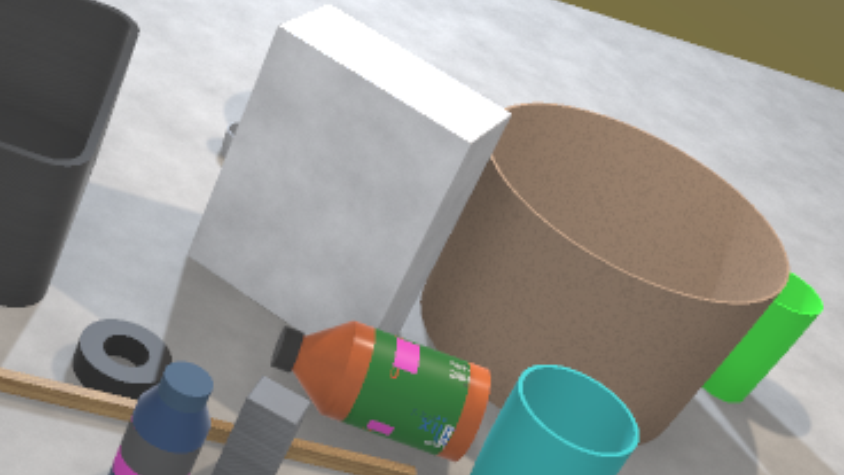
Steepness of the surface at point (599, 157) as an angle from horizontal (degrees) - 85 deg
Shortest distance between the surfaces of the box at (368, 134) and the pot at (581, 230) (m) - 0.011 metres
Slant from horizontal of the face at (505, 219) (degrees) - 86 deg
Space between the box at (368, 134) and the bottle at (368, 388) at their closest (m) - 0.019 metres
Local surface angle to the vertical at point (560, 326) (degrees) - 5 deg
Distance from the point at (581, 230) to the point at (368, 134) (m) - 0.332 metres
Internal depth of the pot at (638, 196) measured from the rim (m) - 0.152 metres
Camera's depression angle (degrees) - 29 deg
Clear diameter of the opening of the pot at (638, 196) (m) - 0.247 metres
